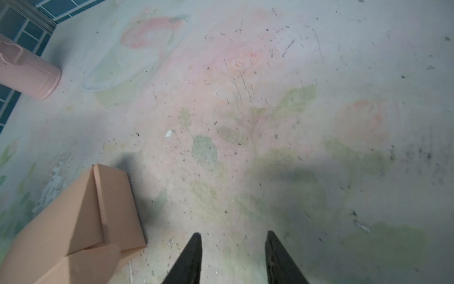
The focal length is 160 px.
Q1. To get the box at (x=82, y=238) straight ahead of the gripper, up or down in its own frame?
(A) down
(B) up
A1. A

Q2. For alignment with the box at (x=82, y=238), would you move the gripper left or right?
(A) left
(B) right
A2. A

